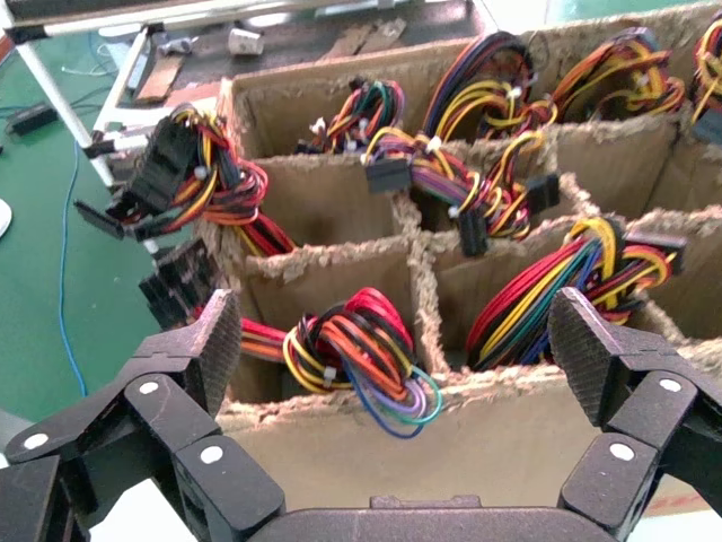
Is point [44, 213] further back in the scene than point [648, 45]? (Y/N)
Y.

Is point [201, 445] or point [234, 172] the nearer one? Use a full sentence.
Looking at point [201, 445] and point [234, 172], the camera sits closer to point [201, 445].

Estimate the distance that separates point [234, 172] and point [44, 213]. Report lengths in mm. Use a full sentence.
From point [234, 172] to point [44, 213] it is 2217mm.

